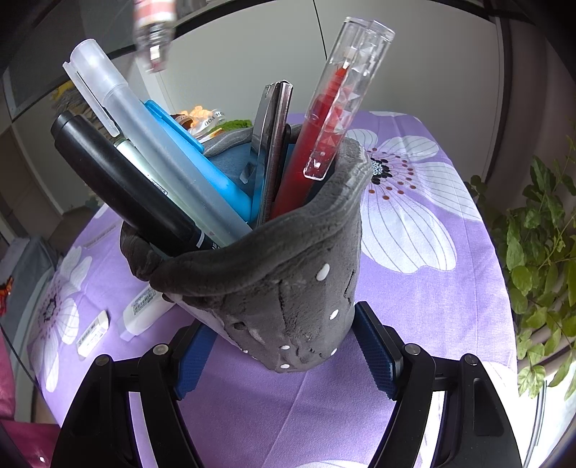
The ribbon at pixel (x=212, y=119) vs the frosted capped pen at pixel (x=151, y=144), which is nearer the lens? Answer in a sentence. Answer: The frosted capped pen is nearer the lens.
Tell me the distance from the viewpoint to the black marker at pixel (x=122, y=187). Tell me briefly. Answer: Maybe 3.9 cm.
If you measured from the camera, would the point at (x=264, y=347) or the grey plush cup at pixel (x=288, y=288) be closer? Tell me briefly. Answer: The grey plush cup at pixel (x=288, y=288), I think.
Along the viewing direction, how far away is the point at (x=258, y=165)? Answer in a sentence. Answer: That's 7.6 cm.
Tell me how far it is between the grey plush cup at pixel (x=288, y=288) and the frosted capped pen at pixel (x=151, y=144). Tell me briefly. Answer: Looks like 4.8 cm.
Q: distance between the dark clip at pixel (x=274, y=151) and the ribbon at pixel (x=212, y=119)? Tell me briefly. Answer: 30.7 cm or so.
